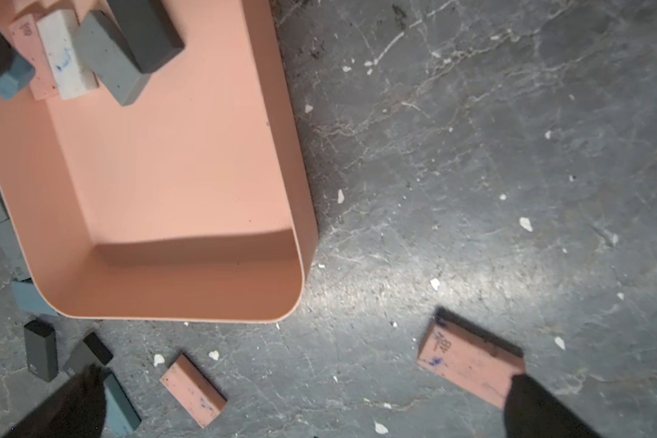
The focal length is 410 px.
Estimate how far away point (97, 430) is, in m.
0.09
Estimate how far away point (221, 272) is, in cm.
24.7
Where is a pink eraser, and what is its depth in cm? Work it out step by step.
Position in the image: (470, 362)
Edges: (457, 385), (482, 338)
Size in the image = √((482 − 457)² + (385 − 338)²) = 53 px
Physical size ≈ 2.8 cm
Distance from the camera = focal length × physical size ÷ size in the image = 410 × 2.8 ÷ 53 = 21.7 cm
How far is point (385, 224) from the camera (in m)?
0.21
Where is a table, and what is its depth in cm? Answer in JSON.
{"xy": [630, 110], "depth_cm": 16.0}
